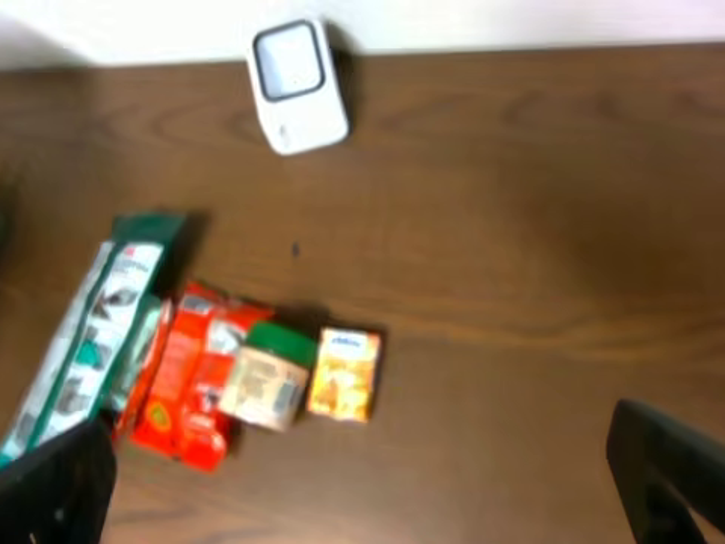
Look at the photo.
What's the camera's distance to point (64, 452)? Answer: 7.9 centimetres.
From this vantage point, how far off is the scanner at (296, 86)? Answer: 51.2 centimetres.
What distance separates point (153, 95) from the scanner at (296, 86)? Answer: 24.8 centimetres.
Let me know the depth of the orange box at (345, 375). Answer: 43.1 centimetres.
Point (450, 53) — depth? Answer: 56.9 centimetres.
